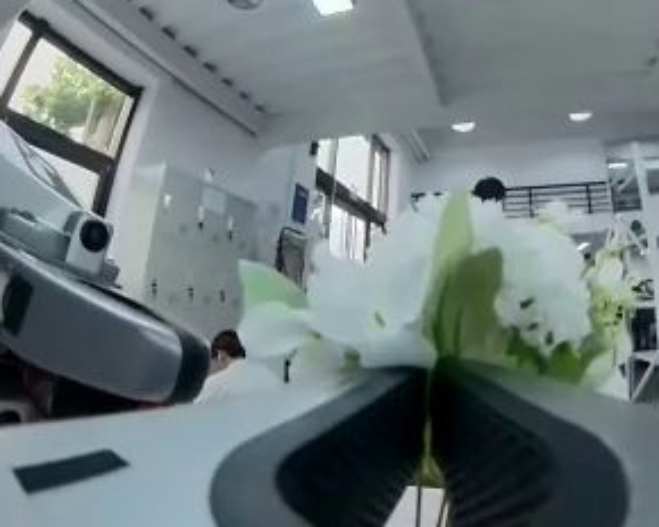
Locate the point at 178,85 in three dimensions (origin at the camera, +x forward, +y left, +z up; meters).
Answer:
(2.734, 1.375, 1.442)

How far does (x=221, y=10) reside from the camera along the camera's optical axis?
2079 mm

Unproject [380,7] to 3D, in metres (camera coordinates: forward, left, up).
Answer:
(1.853, -0.247, 1.661)

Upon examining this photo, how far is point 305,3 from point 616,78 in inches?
101.58

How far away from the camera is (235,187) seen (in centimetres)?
344.3

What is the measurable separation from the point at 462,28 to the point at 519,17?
0.409 m

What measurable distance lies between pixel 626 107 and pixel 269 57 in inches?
120.63

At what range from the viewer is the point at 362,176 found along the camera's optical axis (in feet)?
18.155

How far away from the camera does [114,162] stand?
2.593m

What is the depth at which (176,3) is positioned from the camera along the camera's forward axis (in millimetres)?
2044

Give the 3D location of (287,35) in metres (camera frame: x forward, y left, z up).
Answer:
(2.277, 0.405, 1.668)

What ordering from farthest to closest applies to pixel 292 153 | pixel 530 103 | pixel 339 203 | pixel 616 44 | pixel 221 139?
pixel 339 203
pixel 292 153
pixel 221 139
pixel 530 103
pixel 616 44

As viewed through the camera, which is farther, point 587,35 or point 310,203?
point 310,203

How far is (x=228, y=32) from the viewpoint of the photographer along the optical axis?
7.618 ft

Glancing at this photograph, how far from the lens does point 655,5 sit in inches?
44.06

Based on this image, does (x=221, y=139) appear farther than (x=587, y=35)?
Yes

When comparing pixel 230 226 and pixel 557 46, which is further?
pixel 230 226

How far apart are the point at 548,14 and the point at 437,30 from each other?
0.796m

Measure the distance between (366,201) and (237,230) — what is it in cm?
310.3

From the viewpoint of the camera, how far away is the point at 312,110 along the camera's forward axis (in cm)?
331.2

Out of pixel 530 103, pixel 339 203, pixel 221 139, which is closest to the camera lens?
pixel 530 103

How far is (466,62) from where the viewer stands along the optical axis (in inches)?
87.31

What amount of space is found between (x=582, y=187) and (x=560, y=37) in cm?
351.0
